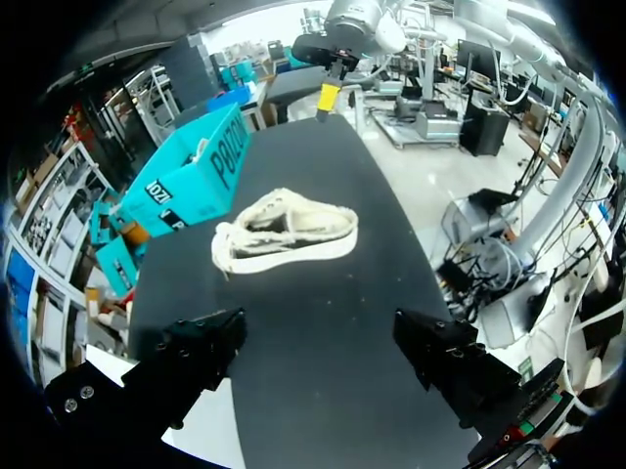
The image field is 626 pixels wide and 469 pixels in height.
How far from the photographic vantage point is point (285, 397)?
0.231m

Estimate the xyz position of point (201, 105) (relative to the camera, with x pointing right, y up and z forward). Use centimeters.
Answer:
(-87.4, 100.5, 110.2)

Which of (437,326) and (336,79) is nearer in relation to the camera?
(437,326)

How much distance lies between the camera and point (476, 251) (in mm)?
804

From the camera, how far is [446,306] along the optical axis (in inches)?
10.56

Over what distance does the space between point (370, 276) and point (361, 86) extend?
125.3 centimetres

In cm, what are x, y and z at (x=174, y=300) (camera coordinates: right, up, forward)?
(-30.5, -12.7, 34.7)

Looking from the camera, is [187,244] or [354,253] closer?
[354,253]

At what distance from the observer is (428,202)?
4.228 ft

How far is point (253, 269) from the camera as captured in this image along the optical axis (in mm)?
350

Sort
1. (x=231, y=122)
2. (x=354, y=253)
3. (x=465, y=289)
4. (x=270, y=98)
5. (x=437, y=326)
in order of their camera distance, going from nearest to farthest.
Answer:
(x=437, y=326)
(x=354, y=253)
(x=231, y=122)
(x=465, y=289)
(x=270, y=98)

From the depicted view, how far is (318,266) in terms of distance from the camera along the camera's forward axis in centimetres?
34.5

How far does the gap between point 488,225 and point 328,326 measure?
3.237ft

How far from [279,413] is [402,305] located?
0.812ft

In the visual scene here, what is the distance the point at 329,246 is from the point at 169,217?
0.409m

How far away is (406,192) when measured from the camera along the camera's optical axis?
53.71 inches

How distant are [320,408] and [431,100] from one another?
2.122 m

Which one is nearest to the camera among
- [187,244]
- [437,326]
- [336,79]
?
[437,326]

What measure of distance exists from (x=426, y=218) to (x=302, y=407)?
128.9cm

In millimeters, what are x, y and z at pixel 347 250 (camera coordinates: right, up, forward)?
(48, -17, 343)

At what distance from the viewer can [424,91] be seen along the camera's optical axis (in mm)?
1442

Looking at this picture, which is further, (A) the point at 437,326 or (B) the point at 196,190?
(B) the point at 196,190

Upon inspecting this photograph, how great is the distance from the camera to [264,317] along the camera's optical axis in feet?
1.011
